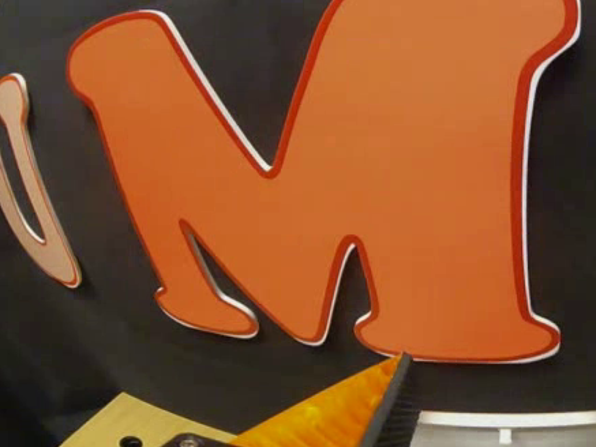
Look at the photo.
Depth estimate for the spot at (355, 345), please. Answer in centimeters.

It's roughly 34.5 centimeters from the lens.

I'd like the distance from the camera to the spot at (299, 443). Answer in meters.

The spot at (299, 443) sits about 0.102 meters away.

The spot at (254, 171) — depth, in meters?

0.274 meters from the camera.

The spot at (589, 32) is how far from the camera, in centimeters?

The spot at (589, 32) sits about 15.2 centimeters away.

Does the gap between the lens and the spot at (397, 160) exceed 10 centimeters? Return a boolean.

true

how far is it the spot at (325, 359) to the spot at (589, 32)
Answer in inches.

They're about 13.6 inches apart.

